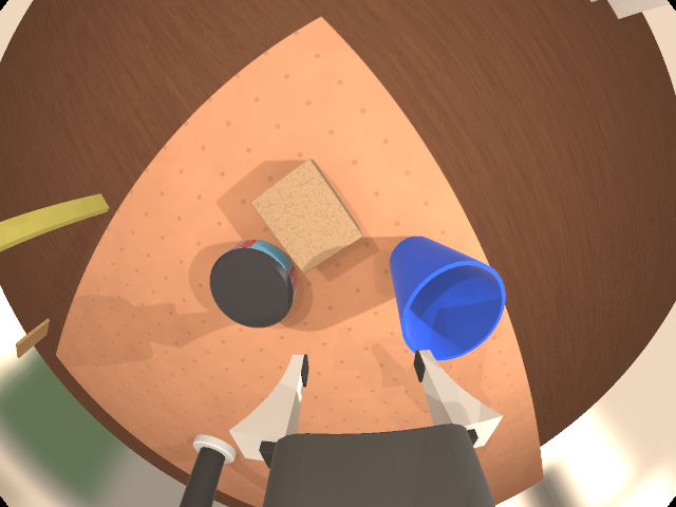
(1) How far does the camera sit from the can @ (254, 283)?
Solution: 22.6 centimeters.
(2) Any idea how far the can @ (254, 283) is from the box @ (306, 217)?
Solution: 8.0 centimeters.
(3) What's the camera's distance to the cup @ (446, 300)?
Solution: 22.3 centimeters.
